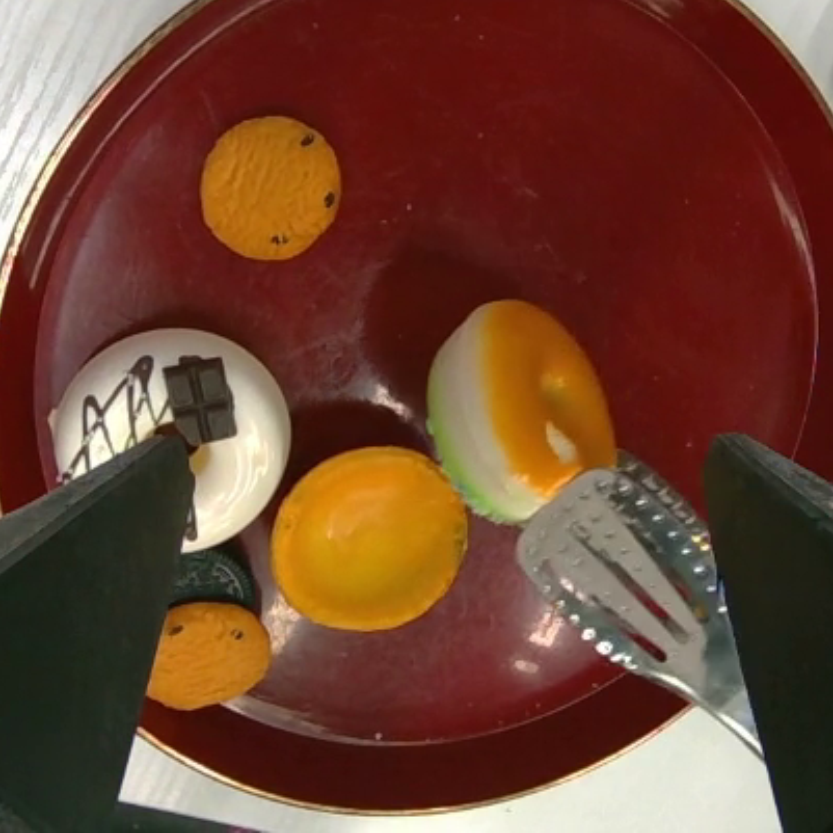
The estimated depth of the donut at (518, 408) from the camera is 25.1 cm.
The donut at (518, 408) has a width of 5.5 cm.
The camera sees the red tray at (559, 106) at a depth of 29.5 cm.
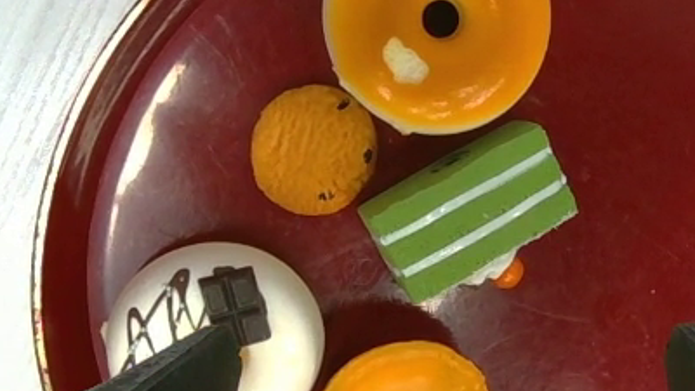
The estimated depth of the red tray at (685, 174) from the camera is 29.3 cm.
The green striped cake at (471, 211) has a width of 4.3 cm.
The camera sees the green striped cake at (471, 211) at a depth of 24.3 cm.
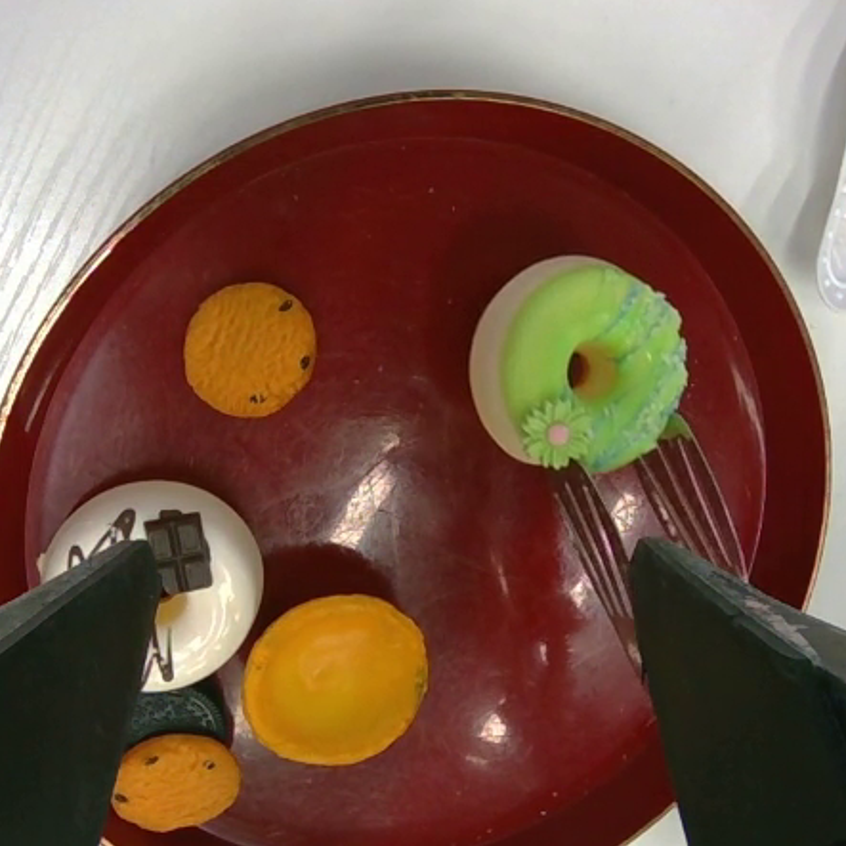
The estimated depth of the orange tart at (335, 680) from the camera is 27.4 cm.
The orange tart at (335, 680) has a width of 6.2 cm.
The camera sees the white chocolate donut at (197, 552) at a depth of 24.7 cm.
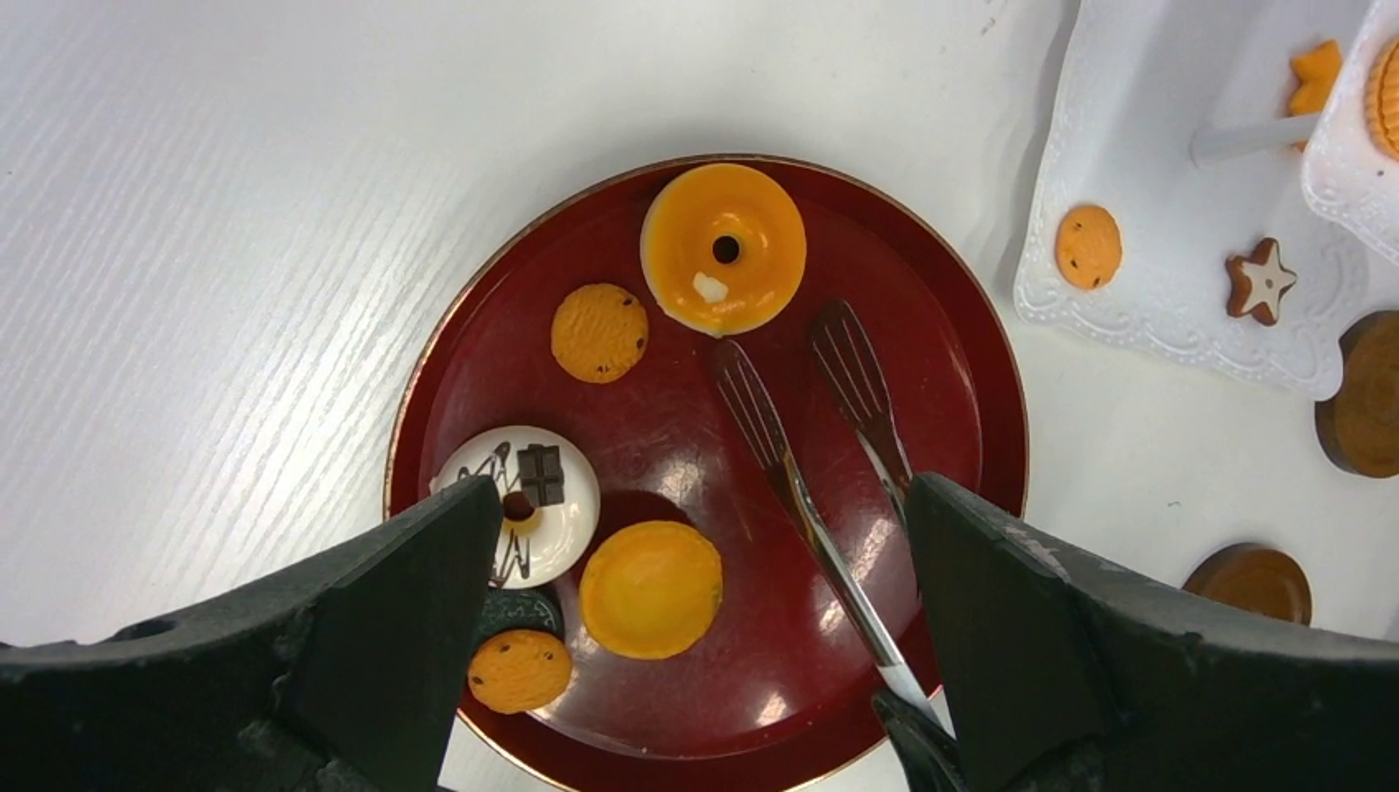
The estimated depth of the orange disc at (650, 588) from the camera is 30.6 cm.
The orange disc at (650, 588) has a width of 6.3 cm.
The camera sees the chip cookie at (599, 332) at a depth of 30.4 cm.
